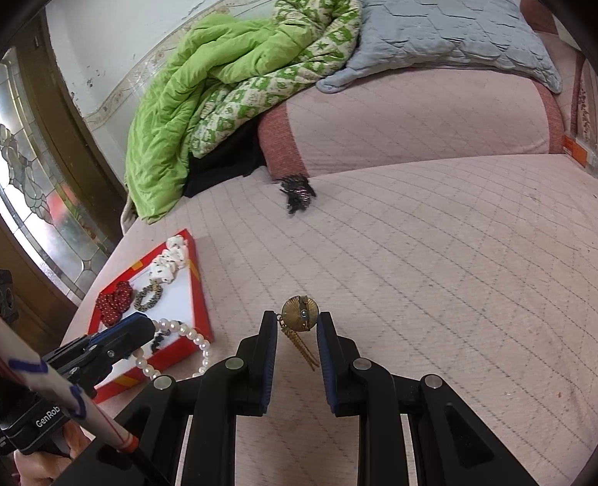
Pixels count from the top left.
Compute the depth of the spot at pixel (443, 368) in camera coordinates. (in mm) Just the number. 147
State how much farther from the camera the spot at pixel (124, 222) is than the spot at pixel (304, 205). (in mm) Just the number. 326
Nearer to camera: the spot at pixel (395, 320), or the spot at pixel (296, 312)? spot at pixel (296, 312)
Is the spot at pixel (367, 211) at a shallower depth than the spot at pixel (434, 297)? No.
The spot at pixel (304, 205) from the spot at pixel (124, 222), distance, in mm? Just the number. 726
